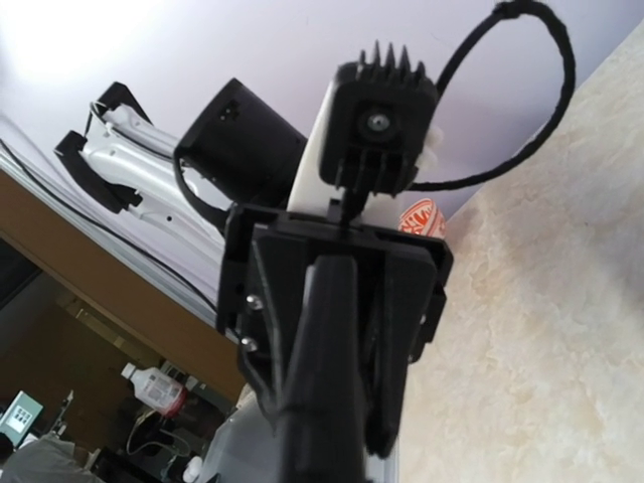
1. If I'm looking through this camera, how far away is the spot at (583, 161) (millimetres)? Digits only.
498
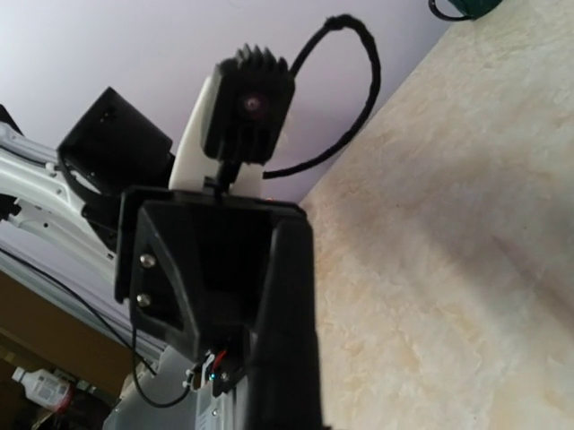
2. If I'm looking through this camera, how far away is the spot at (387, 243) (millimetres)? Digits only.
468
